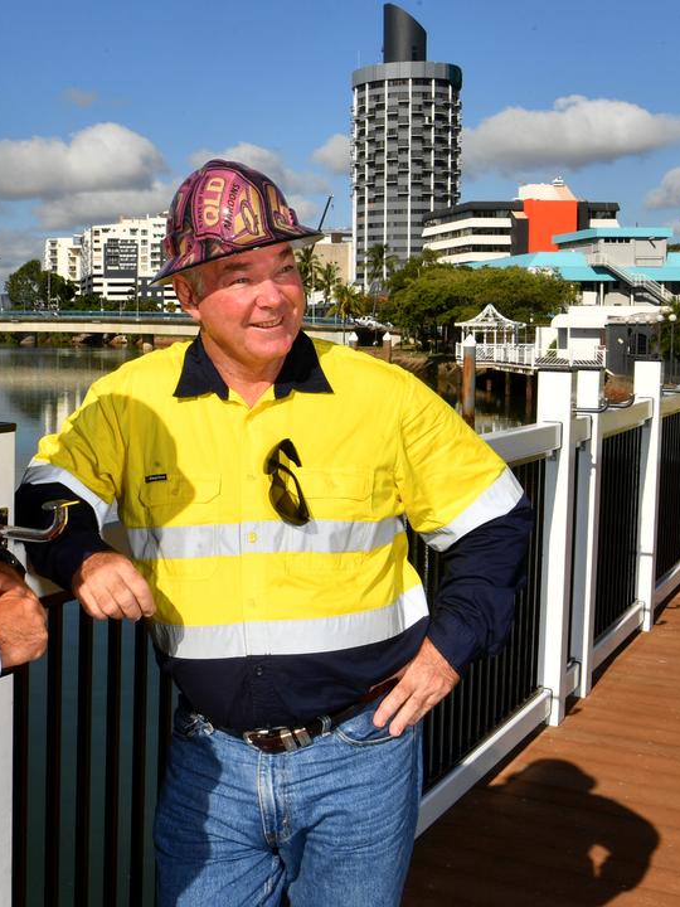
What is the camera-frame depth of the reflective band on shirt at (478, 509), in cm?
205.7
